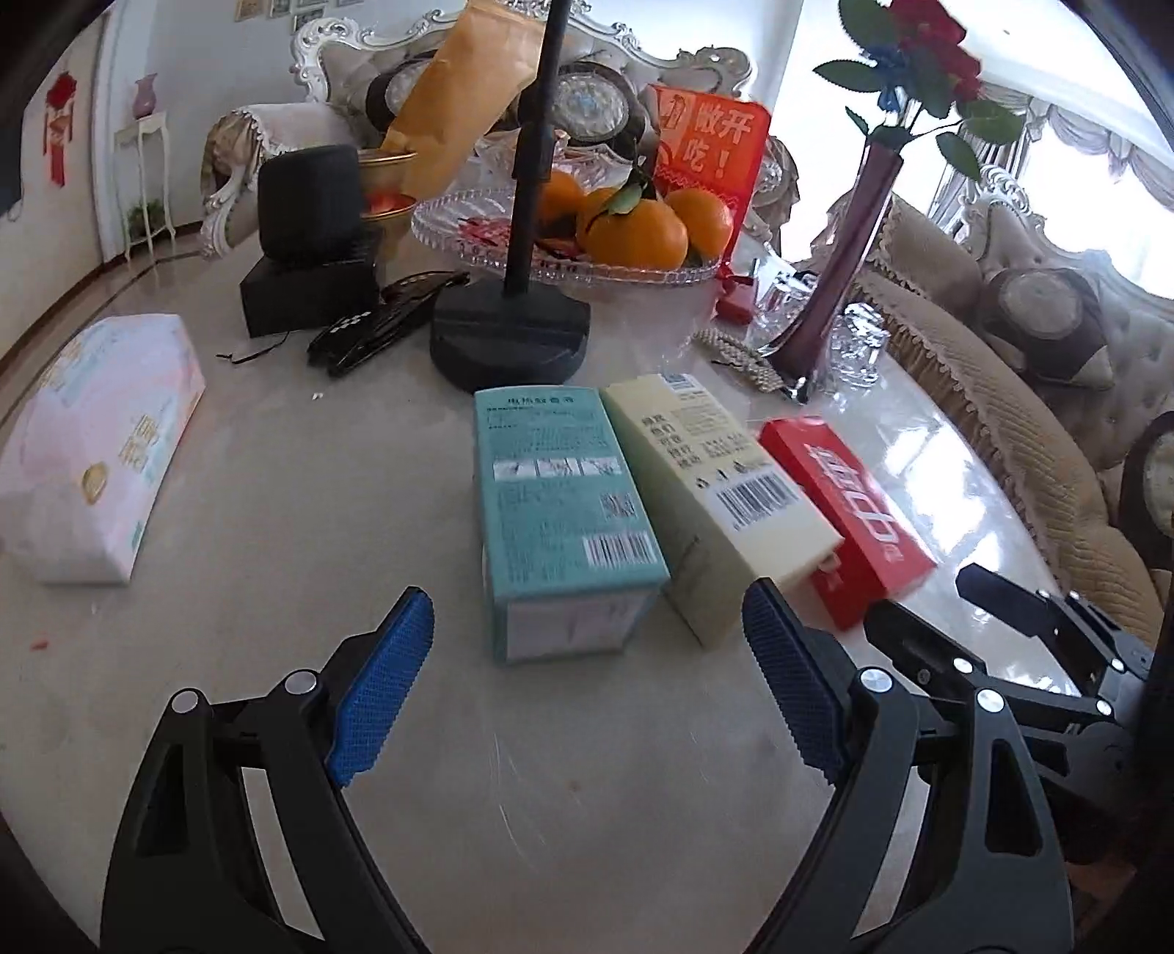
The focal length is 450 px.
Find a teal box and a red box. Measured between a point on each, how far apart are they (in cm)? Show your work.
Teal box: at (577, 568), depth ~ 11.1 cm
Red box: at (878, 561), depth ~ 14.7 cm
Gap across the image ~ 11.7 cm
Depth gap = 14.7 - 11.1 = 3.6 cm
Total distance = sqrt(gap across the image**2 + depth gap**2) = sqrt(11.7**2 + 3.6**2) = 12.2 cm
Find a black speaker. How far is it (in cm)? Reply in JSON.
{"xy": [312, 203], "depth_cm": 20.4}
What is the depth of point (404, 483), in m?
0.178
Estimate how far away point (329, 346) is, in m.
0.224
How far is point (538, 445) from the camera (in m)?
0.139
